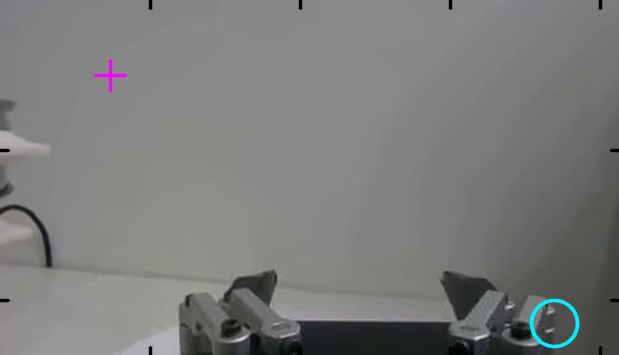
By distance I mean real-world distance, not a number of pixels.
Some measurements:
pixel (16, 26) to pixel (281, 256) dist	483 mm
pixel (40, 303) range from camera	519 mm
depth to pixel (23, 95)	629 mm
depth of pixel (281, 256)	641 mm
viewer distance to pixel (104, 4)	619 mm
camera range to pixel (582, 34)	620 mm
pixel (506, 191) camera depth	640 mm
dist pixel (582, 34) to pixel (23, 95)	806 mm
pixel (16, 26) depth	623 mm
